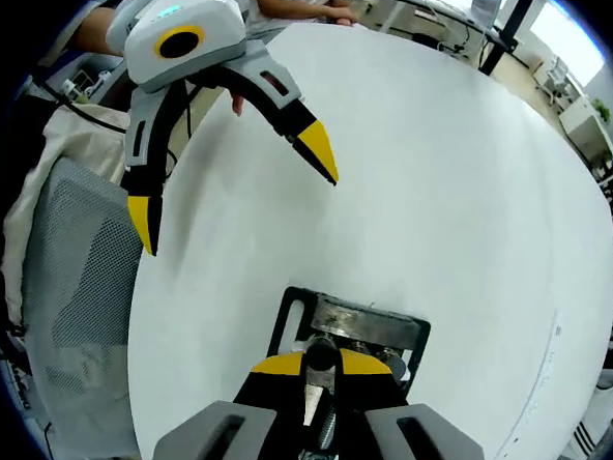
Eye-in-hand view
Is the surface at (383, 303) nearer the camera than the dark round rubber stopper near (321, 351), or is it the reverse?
The dark round rubber stopper near (321, 351).
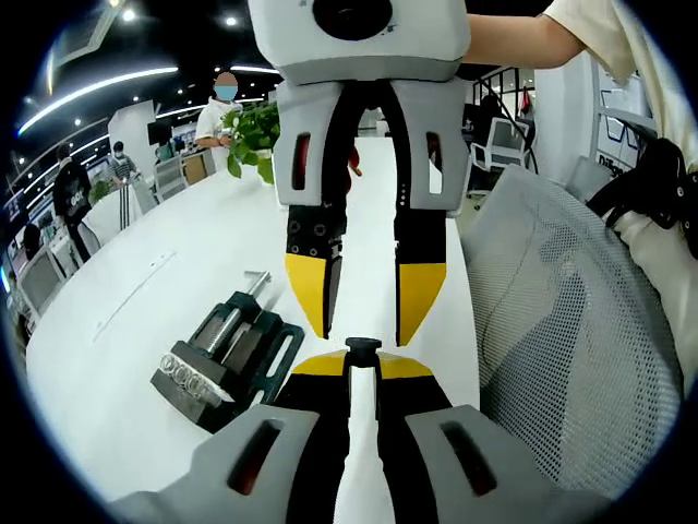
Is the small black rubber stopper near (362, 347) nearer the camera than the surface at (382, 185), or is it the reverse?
The small black rubber stopper near (362, 347).
